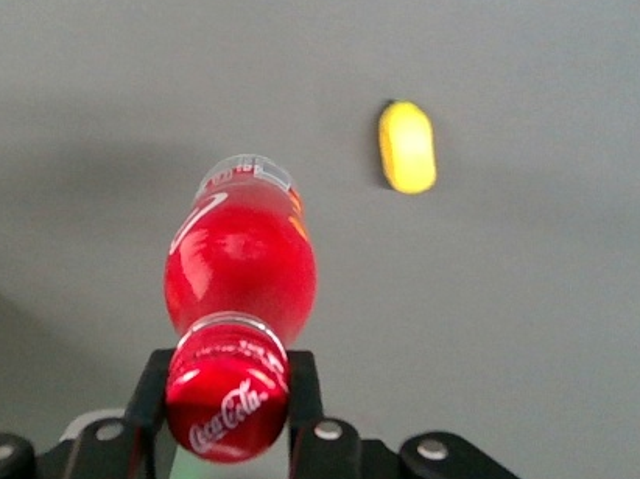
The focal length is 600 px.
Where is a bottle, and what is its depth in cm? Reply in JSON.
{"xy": [240, 265], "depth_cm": 18.3}
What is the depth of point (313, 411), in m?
0.119
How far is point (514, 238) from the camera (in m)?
0.607
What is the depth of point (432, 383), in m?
0.669
